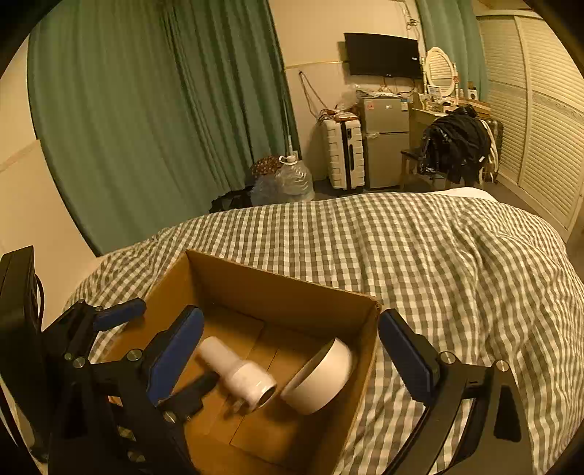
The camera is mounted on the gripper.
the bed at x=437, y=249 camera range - 31 centimeters.
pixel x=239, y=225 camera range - 47 centimeters.
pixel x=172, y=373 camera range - 7 centimeters.
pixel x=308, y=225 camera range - 43 centimeters.
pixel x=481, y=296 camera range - 24 centimeters.
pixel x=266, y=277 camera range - 22 centimeters.
